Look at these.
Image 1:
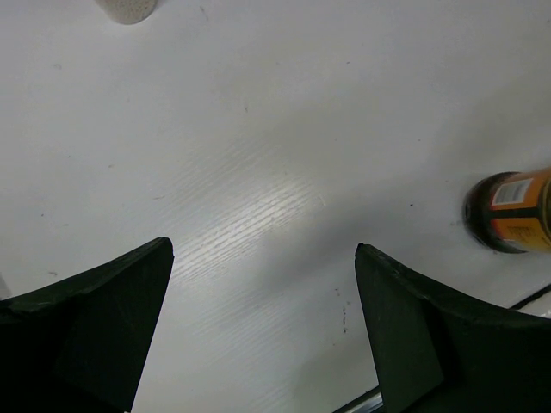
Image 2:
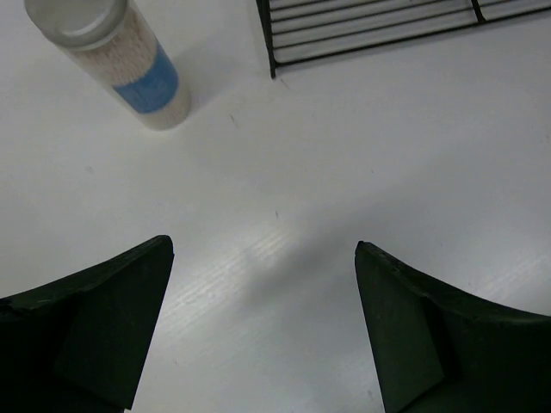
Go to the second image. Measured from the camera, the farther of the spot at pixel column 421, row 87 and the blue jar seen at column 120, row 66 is the spot at pixel column 421, row 87.
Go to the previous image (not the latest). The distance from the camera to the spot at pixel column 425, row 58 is 12 inches.
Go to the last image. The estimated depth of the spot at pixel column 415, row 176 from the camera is 13 inches.
